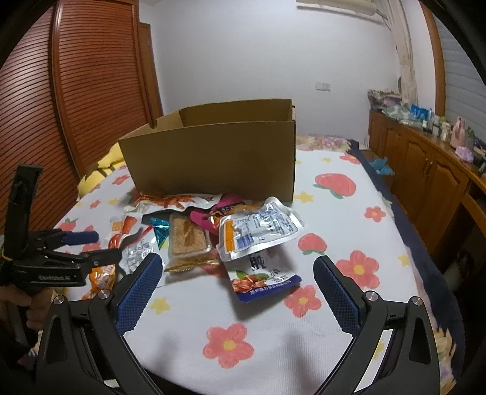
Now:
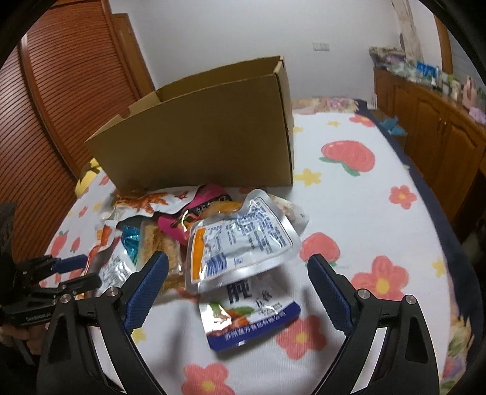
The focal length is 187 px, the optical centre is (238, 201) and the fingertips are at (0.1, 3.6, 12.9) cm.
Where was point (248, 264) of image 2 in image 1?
[268, 241]
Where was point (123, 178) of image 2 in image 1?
[145, 180]
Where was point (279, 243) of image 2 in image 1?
[289, 229]
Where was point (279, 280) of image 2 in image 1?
[284, 261]
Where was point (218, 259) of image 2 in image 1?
[246, 237]
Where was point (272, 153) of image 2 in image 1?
[281, 175]
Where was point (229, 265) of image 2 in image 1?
[255, 241]
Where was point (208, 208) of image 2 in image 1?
[231, 209]
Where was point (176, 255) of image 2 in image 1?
[206, 240]
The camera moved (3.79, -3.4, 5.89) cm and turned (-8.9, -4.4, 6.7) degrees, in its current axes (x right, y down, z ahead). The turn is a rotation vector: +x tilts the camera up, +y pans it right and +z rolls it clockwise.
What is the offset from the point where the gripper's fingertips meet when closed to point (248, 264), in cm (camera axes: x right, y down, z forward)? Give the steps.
Same point in image 1: (268, 241)
Lens distortion: small
Corrected for the turn = (268, 241) rotated by (8.9, 4.4, -6.7) degrees = (285, 207)
Parallax in y = 207 − 264 = -57 px
Pixels from centre = 207 − 201 = 6 px
Depth = (focal length × move down − pixels from centre × move ahead) ÷ parallax = (187 × (-3.4) − 6 × 5.89) ÷ (-57) = (-635.8 − 35.34) ÷ (-57) = -671.14 ÷ (-57) = 11.8 cm
Right of the camera ≈ 0.7 cm
Down from the camera ≈ 4.2 cm
Offset = (right, down, depth) − fingertips = (0.7, 4.2, 11.8) − (0.1, 3.6, 12.9) = (0.6, 0.6, -1.1) cm
Between the fingers? yes
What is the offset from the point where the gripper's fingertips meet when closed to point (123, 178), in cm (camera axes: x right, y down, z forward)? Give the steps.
Same point in image 1: (145, 180)
Lens distortion: too large to triangulate
Estimated depth ≈ 26.7 cm
Right of the camera ≈ -19.1 cm
Down from the camera ≈ -3.7 cm
Offset = (right, down, depth) − fingertips = (-19.1, -3.7, 26.7) − (0.1, 3.6, 12.9) = (-19.2, -7.3, 13.8) cm
Between the fingers? no
